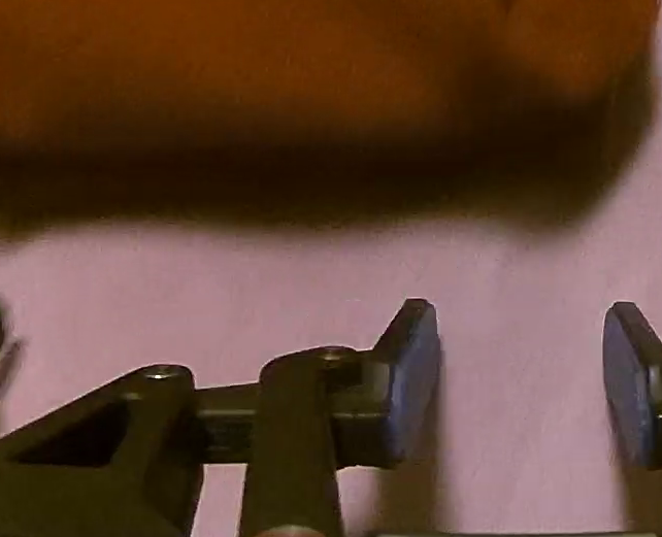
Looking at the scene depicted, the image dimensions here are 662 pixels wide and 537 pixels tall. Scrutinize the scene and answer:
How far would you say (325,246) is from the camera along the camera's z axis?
20.9 centimetres

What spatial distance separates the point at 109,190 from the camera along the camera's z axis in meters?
0.250

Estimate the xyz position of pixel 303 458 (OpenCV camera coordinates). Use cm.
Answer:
(-0.3, 2.0, 7.9)

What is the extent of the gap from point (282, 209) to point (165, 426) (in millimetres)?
138

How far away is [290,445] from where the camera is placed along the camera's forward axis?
81mm

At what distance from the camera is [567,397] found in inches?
6.49

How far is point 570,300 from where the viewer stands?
17.5 cm

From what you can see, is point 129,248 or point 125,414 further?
point 129,248

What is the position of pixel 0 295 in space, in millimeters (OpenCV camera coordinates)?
(-114, 13, 247)

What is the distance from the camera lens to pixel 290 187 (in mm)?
222

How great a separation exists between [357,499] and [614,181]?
10.2 cm

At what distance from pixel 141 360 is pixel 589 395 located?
0.394ft

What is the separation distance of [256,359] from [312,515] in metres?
0.131

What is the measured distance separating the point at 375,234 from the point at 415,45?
53 millimetres

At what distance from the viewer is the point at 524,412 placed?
6.57 inches

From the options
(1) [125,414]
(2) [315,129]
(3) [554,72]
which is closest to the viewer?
(1) [125,414]

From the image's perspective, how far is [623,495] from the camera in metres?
0.149

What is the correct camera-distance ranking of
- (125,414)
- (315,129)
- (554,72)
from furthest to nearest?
(315,129) > (554,72) > (125,414)

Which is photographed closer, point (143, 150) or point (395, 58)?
point (395, 58)

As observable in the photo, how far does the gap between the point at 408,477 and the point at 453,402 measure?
0.020 meters

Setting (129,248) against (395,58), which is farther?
(129,248)

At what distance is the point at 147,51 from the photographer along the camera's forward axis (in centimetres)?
20.0

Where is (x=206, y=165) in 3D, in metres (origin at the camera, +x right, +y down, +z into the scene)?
(-0.038, -0.030, 0.229)
